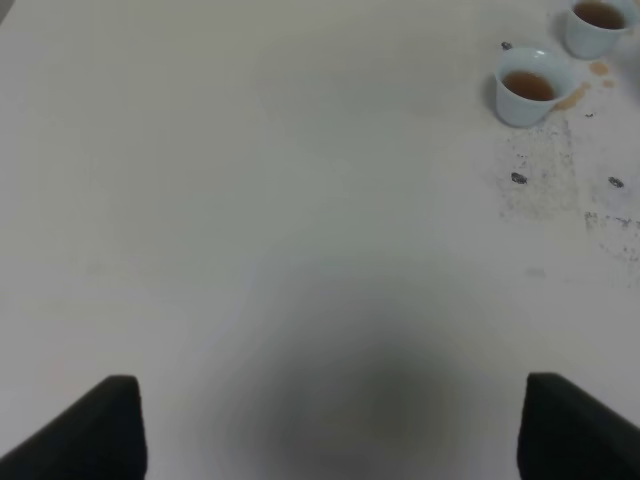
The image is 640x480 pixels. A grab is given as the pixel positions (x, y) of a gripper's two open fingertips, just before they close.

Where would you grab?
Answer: [[472, 86], [574, 122]]

